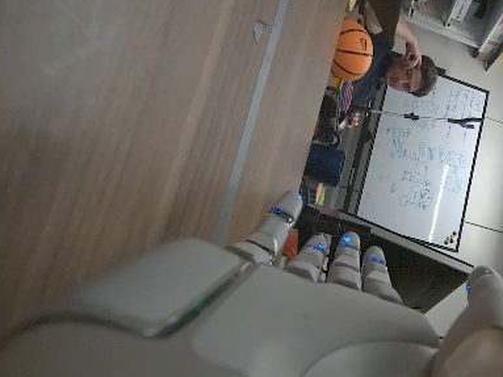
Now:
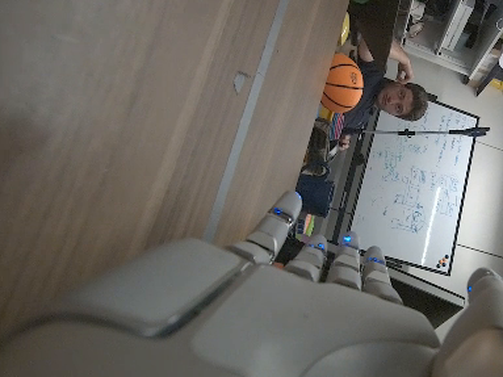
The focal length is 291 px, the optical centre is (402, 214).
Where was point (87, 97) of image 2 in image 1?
[129, 20]
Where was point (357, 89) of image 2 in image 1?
[367, 56]
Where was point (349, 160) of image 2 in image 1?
[357, 137]
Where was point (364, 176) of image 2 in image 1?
[372, 153]
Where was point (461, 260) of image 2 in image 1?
[469, 237]
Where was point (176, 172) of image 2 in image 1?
[205, 113]
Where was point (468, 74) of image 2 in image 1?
[477, 46]
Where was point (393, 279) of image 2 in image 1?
[403, 247]
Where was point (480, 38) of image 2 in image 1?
[490, 7]
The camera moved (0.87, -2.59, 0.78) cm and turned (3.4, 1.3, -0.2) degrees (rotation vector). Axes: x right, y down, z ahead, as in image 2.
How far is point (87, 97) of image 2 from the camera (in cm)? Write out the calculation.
Same point in image 1: (129, 20)
Lens distortion: small, but non-square pixels can throw off triangulation
Depth by eye ≈ 12.0 cm
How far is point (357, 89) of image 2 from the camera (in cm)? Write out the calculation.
Same point in image 1: (367, 56)
Lens distortion: small, but non-square pixels can throw off triangulation
Depth by eye ≈ 65.0 cm
